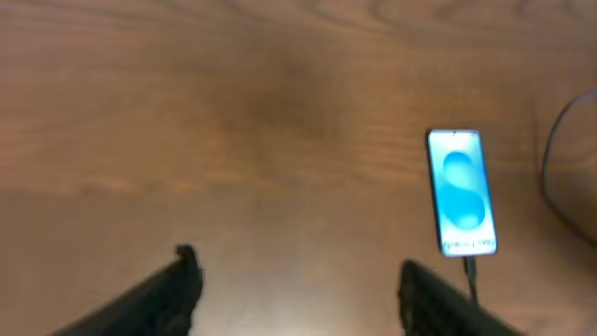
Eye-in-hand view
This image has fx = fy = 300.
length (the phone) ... 16.0 centimeters
